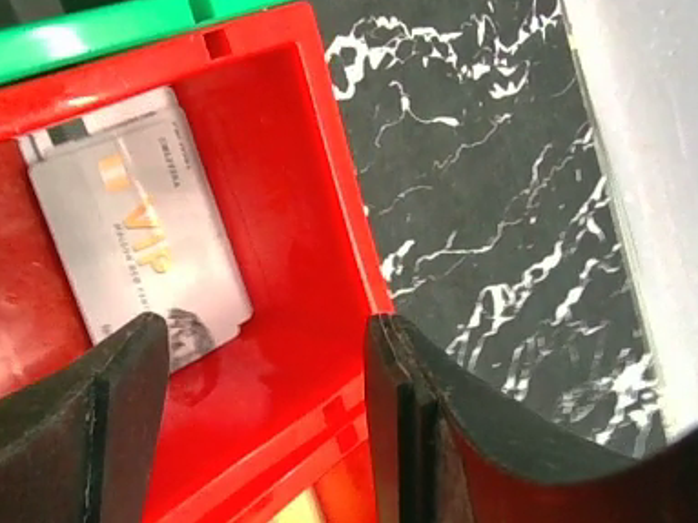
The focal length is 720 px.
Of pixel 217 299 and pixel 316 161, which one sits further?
pixel 217 299

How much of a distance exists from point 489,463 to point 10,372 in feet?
0.652

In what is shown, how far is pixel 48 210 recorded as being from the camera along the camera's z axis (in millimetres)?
225

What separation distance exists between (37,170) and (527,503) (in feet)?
0.675

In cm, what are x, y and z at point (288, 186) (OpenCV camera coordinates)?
(-1.9, -2.4, 22.8)

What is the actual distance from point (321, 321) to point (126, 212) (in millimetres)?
77

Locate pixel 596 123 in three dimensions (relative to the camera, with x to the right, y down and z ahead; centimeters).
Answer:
(15.5, -8.7, 45.6)

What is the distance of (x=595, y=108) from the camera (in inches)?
17.83

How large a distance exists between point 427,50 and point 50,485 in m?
0.308

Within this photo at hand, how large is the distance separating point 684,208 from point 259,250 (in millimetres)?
331

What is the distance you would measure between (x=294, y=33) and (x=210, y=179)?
0.082 m

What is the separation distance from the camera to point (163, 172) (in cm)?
24.9

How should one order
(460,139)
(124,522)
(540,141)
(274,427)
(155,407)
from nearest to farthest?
1. (124,522)
2. (155,407)
3. (274,427)
4. (460,139)
5. (540,141)

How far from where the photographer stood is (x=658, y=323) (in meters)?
0.522

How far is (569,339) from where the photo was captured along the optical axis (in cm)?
45.0

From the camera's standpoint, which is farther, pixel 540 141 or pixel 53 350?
pixel 540 141

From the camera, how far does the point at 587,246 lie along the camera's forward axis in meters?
0.456

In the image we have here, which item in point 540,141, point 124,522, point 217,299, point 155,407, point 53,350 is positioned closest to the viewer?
point 124,522

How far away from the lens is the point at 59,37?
0.504 ft

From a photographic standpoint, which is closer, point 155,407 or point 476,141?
point 155,407

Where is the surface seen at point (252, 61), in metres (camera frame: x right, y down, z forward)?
(-0.029, -0.060, 0.213)

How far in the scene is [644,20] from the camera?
426 mm

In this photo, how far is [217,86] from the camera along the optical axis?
0.760 ft
